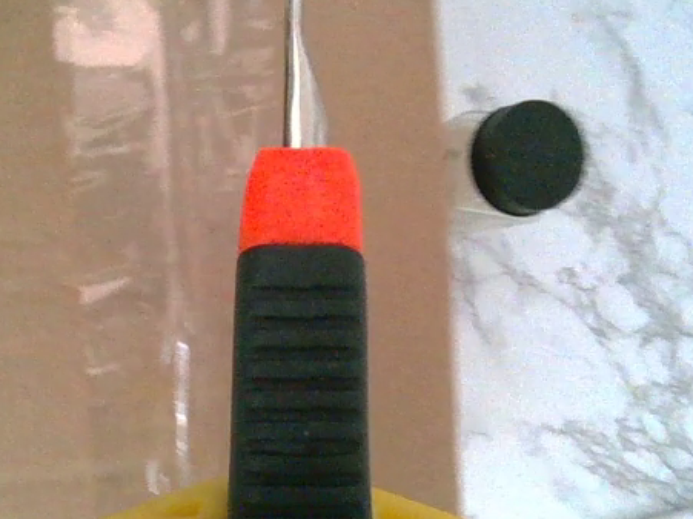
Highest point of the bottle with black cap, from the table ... 107 mm.
